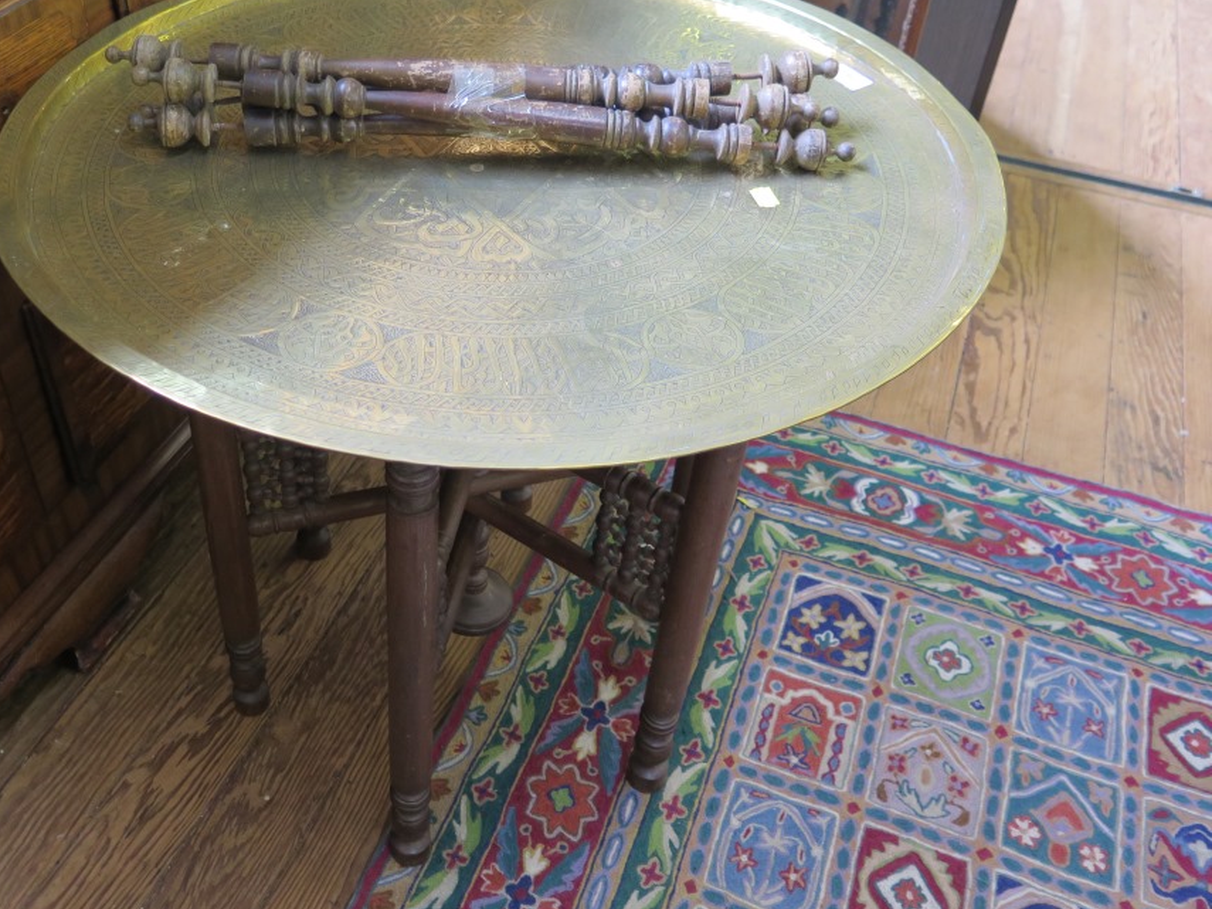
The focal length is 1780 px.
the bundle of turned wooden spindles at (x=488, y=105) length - 46.9 cm
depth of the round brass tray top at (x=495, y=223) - 110.1 cm
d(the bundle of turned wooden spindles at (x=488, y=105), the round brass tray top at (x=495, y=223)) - 8.2 cm
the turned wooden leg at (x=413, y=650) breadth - 3.2 cm
